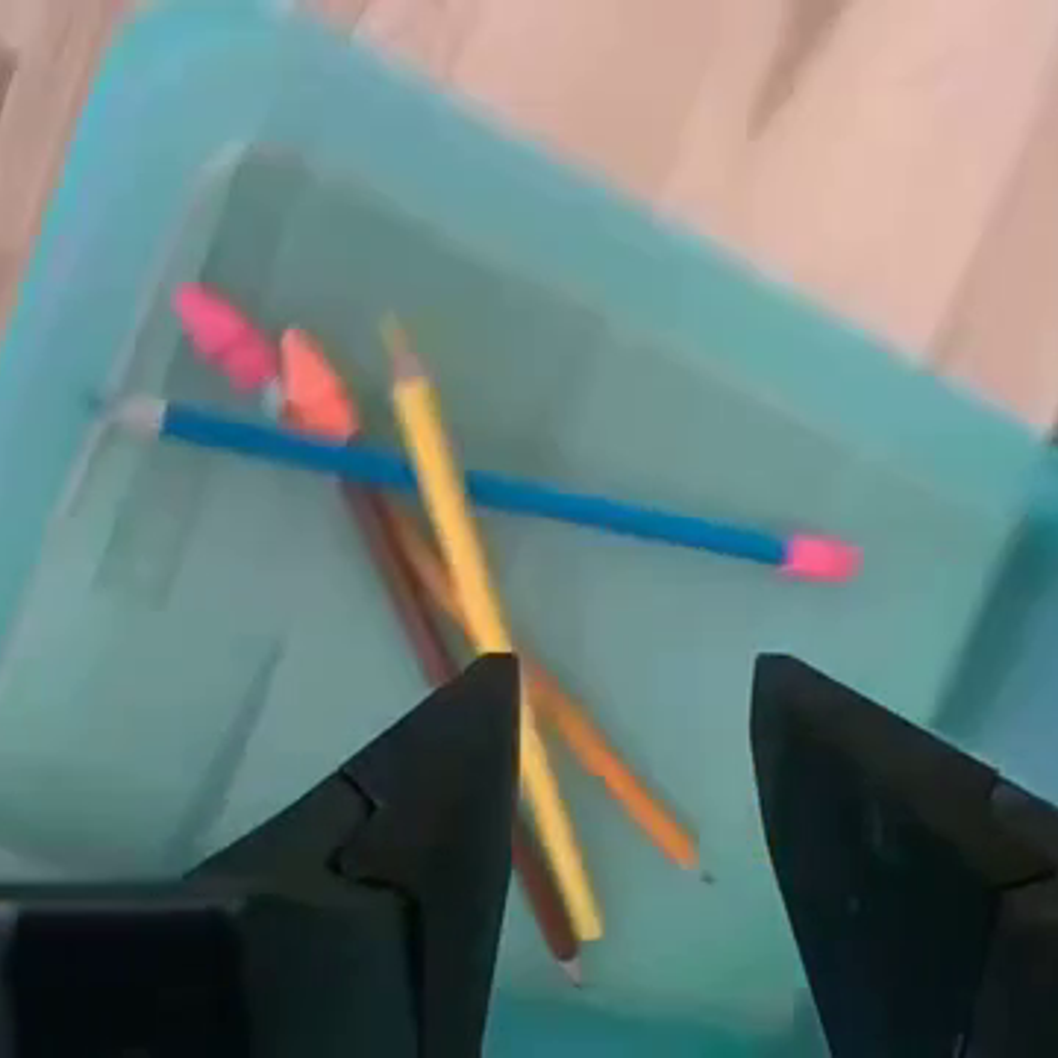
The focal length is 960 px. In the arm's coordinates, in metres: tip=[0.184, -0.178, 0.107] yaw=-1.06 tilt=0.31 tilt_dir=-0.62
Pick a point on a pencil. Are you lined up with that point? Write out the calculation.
Pencil: at (418, 415)
Where the gripper would land: (474, 520)
Gap right in the picture ≈ -0.011 m
Gap up in the picture ≈ 0.023 m
Picture right, in the arm's axes = (cos(yaw), sin(yaw)) = (cos(-1.06), sin(-1.06)) = (0.489, -0.872)
Picture up, in the arm's axes = (-sin(yaw), cos(yaw)) = (0.872, 0.489)
Move = gap right * picture right + gap up * picture up = -0.011 * (0.489, -0.872) + 0.023 * (0.872, 0.489) = (0.015, 0.021) m
Target = tip + move = (0.184, -0.178) + (0.015, 0.021) = (0.199, -0.157) m
Distance to move = sqrt(0.015^2 + 0.021^2) = 0.026 m
Lined up (within 0.02 m)? 0.026 >= 0.02, so no
